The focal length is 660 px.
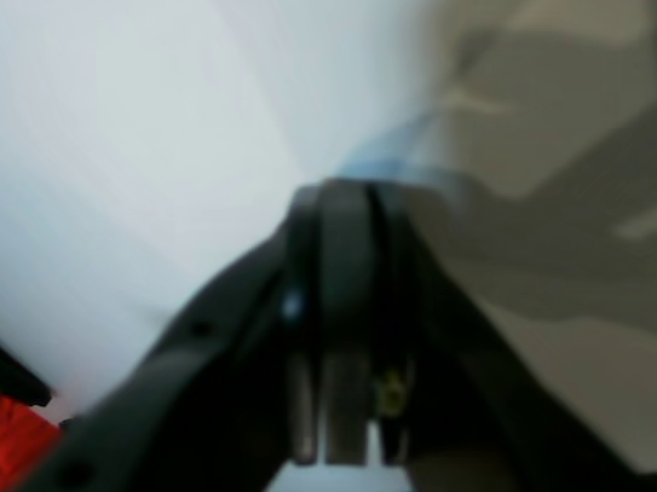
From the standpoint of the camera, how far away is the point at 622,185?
102 millimetres

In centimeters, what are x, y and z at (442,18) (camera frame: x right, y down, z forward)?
(1.7, -3.3, 9.7)

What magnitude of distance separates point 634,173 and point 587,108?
0.52 inches

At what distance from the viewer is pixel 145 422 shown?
7.0cm

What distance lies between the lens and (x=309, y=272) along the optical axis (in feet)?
0.32

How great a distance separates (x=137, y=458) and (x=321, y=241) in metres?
0.05

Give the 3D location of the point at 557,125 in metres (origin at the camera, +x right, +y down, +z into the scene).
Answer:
(0.035, -0.018, 0.100)

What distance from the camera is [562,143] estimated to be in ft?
0.34

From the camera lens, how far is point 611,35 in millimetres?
86

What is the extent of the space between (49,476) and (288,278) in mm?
43

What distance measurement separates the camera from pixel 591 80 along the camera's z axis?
0.301 feet

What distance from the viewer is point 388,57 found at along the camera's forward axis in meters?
0.11

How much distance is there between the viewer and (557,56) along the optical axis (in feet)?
0.30

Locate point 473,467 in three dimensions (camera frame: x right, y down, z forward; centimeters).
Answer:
(1.7, 2.6, 7.6)

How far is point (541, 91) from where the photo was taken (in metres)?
0.10
